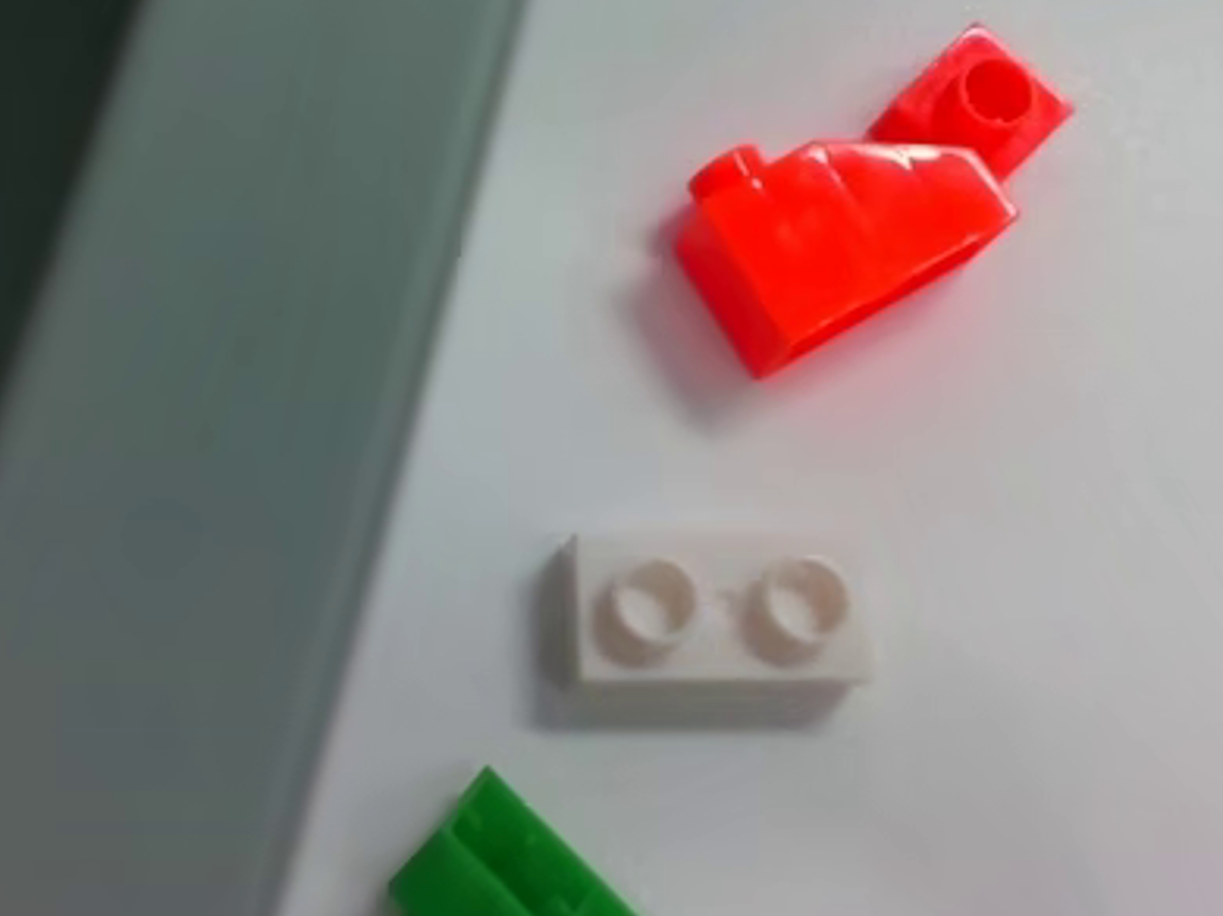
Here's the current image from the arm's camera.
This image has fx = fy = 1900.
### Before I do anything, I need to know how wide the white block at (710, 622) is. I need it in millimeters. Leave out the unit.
17

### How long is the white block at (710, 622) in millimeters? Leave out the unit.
31

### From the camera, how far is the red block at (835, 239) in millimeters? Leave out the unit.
212

